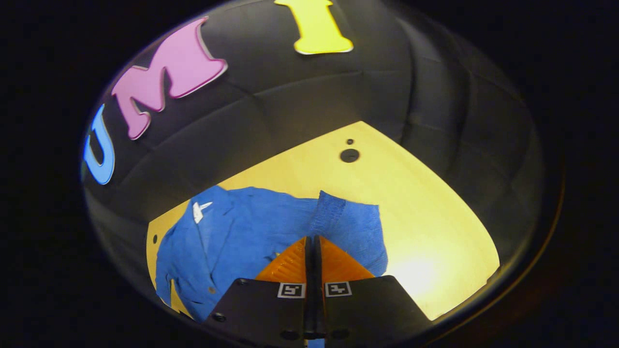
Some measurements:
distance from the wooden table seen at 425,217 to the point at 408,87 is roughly 0.537 m
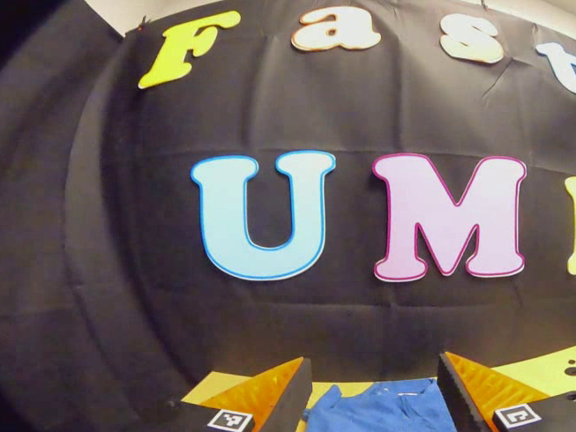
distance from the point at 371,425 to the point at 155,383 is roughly 0.666 m
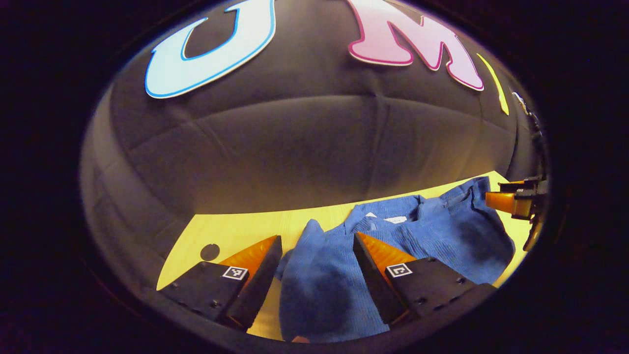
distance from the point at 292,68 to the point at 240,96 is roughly 0.088 m
